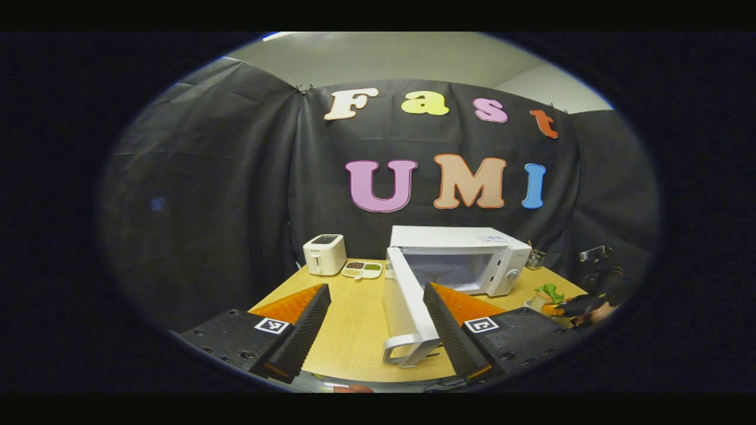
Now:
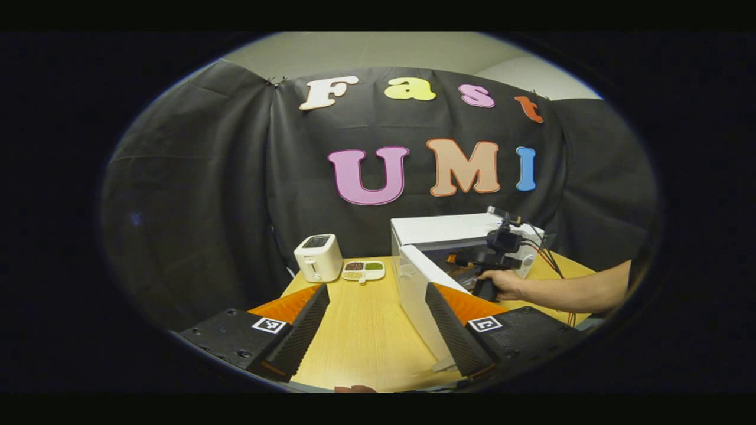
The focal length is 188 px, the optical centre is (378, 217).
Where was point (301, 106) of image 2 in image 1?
[325, 116]
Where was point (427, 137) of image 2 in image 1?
[436, 152]
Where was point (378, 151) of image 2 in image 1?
[390, 163]
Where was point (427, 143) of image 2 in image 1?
[435, 157]
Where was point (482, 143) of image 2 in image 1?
[489, 159]
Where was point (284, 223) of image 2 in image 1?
[300, 221]
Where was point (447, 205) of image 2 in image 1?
[449, 217]
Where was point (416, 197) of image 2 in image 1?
[420, 208]
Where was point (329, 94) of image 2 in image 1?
[351, 106]
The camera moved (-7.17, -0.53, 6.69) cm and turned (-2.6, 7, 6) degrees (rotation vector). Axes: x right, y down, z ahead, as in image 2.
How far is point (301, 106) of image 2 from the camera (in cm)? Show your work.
In image 1: (325, 116)
Lens distortion: too large to triangulate
Depth ≈ 60.5 cm
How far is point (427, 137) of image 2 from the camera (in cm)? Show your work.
In image 1: (436, 152)
Lens distortion: too large to triangulate
Depth ≈ 65.7 cm
